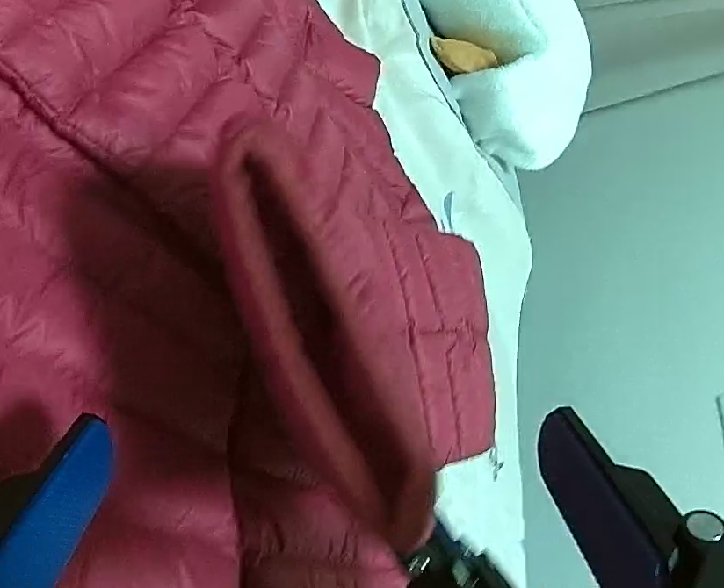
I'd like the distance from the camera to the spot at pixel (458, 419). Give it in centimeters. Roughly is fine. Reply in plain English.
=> Measured from the camera, the spot at pixel (458, 419) is 33 centimeters away.
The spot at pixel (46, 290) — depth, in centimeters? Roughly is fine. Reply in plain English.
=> The camera sees the spot at pixel (46, 290) at a depth of 14 centimeters.
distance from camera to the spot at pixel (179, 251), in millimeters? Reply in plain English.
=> The distance between the lens and the spot at pixel (179, 251) is 199 millimeters.
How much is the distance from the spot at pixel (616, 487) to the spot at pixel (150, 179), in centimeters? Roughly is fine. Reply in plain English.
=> A string stretched from the spot at pixel (616, 487) to the spot at pixel (150, 179) would measure 18 centimeters.
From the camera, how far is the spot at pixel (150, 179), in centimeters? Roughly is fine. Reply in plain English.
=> Relative to the camera, the spot at pixel (150, 179) sits at a depth of 19 centimeters.
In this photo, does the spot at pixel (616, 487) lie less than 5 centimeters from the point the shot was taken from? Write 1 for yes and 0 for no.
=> 0
